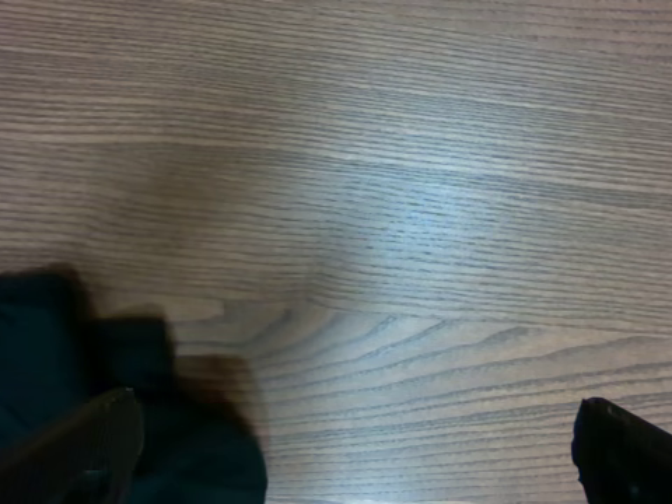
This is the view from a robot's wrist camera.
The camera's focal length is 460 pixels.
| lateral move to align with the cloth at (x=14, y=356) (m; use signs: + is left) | 0.173 |
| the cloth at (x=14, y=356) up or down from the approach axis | down |
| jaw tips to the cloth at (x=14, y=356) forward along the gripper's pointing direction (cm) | 10.8 |
